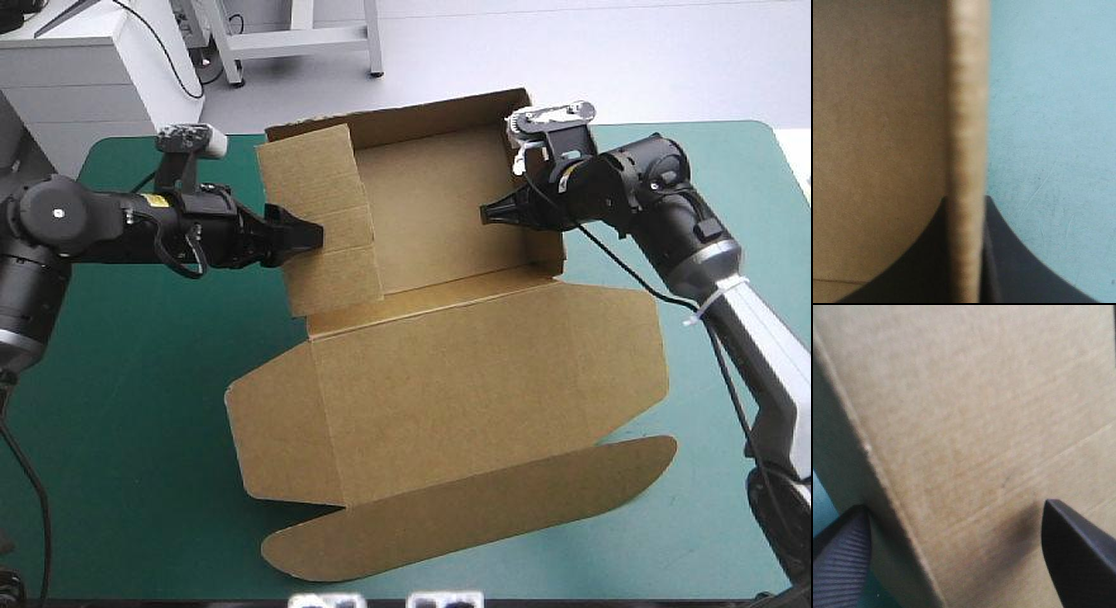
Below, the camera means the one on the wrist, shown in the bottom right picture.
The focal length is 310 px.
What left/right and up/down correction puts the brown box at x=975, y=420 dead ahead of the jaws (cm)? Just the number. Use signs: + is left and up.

-0.5, +4.3

